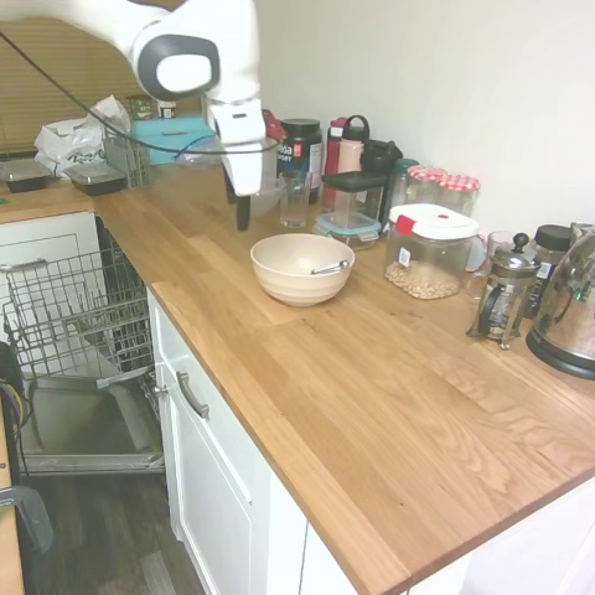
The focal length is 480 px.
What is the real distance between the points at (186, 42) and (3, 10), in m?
0.208
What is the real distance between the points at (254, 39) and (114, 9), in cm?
20.1
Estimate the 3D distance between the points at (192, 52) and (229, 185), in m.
0.279
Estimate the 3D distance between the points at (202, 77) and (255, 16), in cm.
10.5
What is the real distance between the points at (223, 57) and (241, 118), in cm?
8.0
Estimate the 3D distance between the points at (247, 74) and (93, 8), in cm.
22.4
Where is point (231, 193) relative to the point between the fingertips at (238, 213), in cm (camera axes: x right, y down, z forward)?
-1.4, -3.9, 1.6
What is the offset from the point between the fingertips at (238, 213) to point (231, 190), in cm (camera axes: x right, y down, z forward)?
-1.4, -4.5, 1.1
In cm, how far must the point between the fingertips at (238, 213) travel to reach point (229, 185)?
5.4
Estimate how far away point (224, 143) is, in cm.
66.7
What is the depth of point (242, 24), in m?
0.612
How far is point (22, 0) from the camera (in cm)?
53.5
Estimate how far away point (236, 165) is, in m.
0.681
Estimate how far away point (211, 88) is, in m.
0.645
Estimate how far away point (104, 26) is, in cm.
66.4
